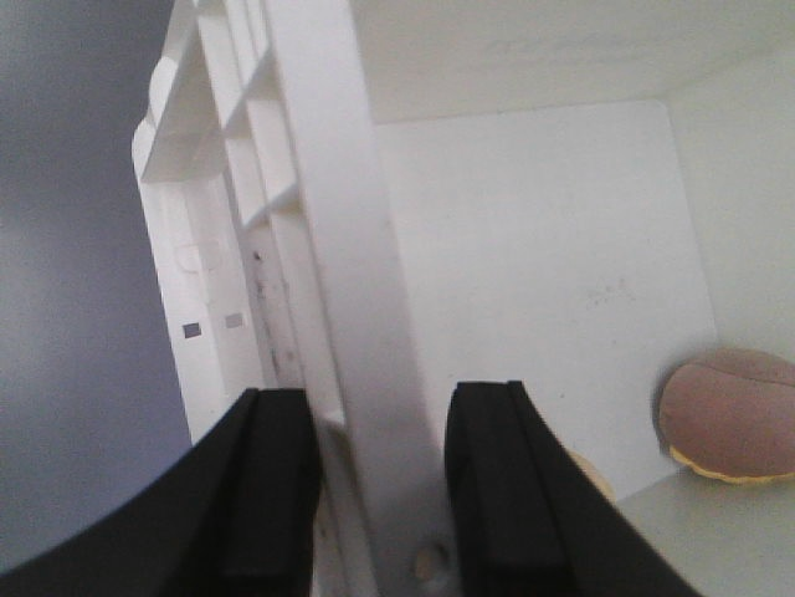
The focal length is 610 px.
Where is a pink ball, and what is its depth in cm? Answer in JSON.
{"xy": [734, 407], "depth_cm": 37.8}
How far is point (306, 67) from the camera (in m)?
0.09
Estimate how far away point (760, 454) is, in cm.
35.7
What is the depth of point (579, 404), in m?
0.39
